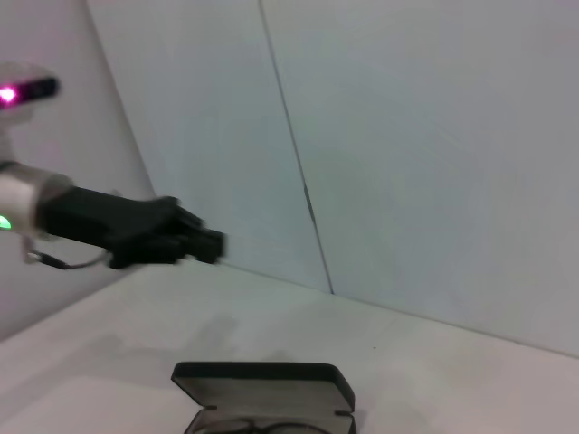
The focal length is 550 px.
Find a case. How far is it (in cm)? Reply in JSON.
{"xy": [262, 380], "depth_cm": 46.4}
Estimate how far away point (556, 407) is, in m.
0.481
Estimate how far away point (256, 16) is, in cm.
62.3
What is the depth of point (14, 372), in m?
0.732
